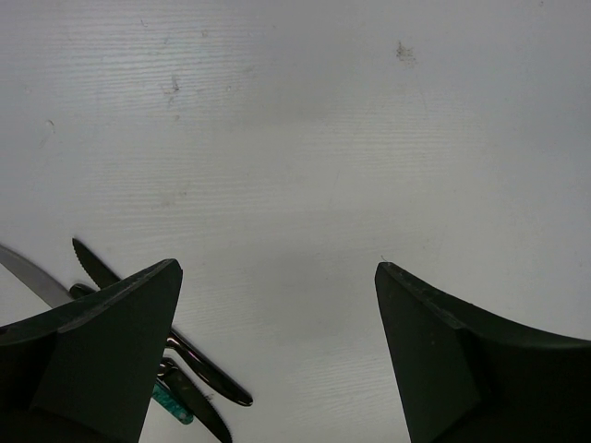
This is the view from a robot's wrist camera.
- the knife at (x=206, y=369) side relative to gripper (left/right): Left
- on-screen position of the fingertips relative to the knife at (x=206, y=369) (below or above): Above
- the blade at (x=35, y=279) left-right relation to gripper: Left
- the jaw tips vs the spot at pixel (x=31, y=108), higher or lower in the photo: Lower
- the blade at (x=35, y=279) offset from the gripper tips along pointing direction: 0.07 m
